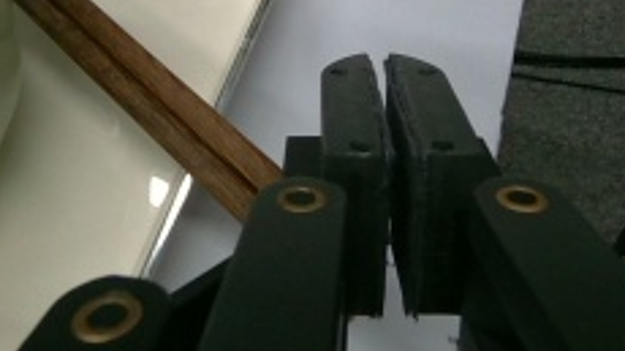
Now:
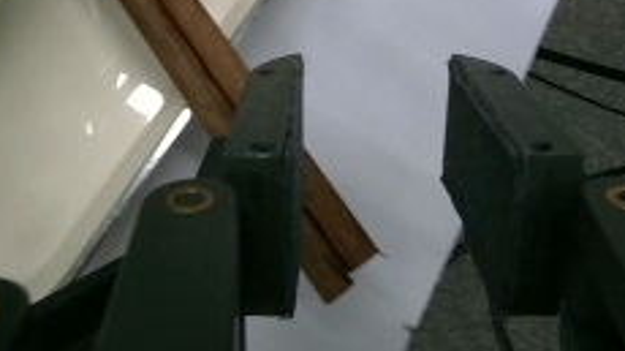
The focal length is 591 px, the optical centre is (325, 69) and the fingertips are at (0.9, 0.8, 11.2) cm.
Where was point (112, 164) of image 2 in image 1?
[140, 244]
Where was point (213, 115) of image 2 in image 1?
[208, 174]
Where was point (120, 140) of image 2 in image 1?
[142, 221]
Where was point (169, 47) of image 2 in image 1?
[159, 124]
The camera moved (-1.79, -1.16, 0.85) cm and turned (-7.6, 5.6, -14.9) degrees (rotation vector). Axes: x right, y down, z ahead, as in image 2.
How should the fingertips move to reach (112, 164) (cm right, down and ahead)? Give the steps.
In image 1: (140, 244)
Lens distortion: small
With the camera's turn undone = (140, 244) rotated by (7.6, -5.6, 14.9) degrees = (51, 106)
Disparity in x = 51 - 112 = -61 px
Pixels from centre = 51 - 325 = -274 px
Depth = (focal length × move right - pixels from centre × move ahead) / disparity = (591 × (-1.79) - (-274) × 0.85) / (-61) = (-1057.89 - (-232.9)) / (-61) = -824.99 / (-61) = 13.5 cm
Right of the camera = (x - centre x) × depth / focal length = (112 - 325) × 13.5 / 591 = -4.9 cm
Down from the camera = (y - centre y) × depth / focal length = (164 - 69) × 13.5 / 591 = 2.2 cm
From the fingertips = (right, down, depth) - fingertips = (-4.9, 2.2, 13.5) - (0.9, 0.8, 11.2) = (-5.8, 1.4, 2.3) cm
Would the fingertips close on that exact spot? no
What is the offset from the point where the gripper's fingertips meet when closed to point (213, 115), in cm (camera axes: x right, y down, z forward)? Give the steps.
In image 1: (208, 174)
Lens distortion: small
With the camera's turn undone = (208, 174) rotated by (7.6, -5.6, 14.9) degrees = (135, 56)
Disparity in x = 135 - 213 = -78 px
Pixels from centre = 135 - 325 = -190 px
Depth = (focal length × move right - pixels from centre × move ahead) / disparity = (591 × (-1.79) - (-190) × 0.85) / (-78) = (-1057.89 - (-161.5)) / (-78) = -896.39 / (-78) = 11.5 cm
Right of the camera = (x - centre x) × depth / focal length = (213 - 325) × 11.5 / 591 = -2.2 cm
Down from the camera = (y - centre y) × depth / focal length = (115 - 69) × 11.5 / 591 = 0.9 cm
From the fingertips = (right, down, depth) - fingertips = (-2.2, 0.9, 11.5) - (0.9, 0.8, 11.2) = (-3.1, 0.1, 0.3) cm
Would the fingertips close on that exact spot? maybe
